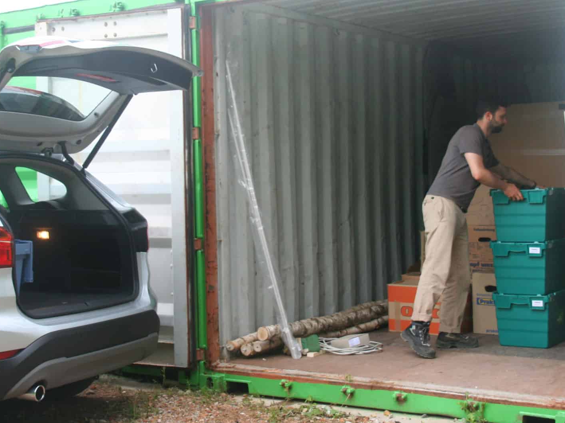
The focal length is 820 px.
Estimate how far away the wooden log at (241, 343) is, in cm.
611.3
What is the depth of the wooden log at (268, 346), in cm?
619.9
